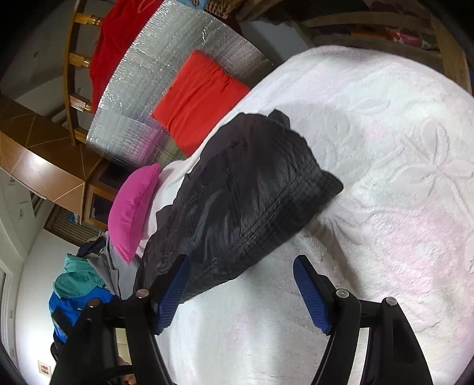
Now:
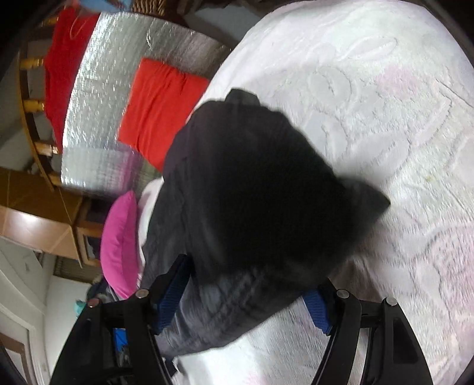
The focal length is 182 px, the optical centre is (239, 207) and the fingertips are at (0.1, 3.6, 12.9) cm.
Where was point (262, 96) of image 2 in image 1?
[292, 119]
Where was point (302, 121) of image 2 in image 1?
[314, 144]
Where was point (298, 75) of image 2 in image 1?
[320, 112]
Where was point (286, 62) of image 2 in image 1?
[314, 100]
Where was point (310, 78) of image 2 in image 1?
[326, 117]
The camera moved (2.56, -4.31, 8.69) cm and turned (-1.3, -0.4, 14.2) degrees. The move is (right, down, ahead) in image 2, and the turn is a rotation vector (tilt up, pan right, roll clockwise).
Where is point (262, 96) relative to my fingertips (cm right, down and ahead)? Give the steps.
Match in image 1: (292, 119)
Lens distortion: too large to triangulate
Depth ≈ 18.5 cm
Right of the camera ≈ 2.8 cm
Down from the camera ≈ -13.2 cm
Offset = (right, down, depth) − fingertips = (2.8, -13.2, 18.5) − (0.1, 3.6, 12.9) = (2.7, -16.8, 5.6) cm
Between the fingers? no
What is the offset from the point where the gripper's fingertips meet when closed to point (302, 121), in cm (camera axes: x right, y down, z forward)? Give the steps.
Match in image 1: (314, 144)
Lens distortion: too large to triangulate
Depth ≈ 13.2 cm
Right of the camera ≈ 5.2 cm
Down from the camera ≈ -7.1 cm
Offset = (right, down, depth) − fingertips = (5.2, -7.1, 13.2) − (0.1, 3.6, 12.9) = (5.1, -10.7, 0.3) cm
Between the fingers? no
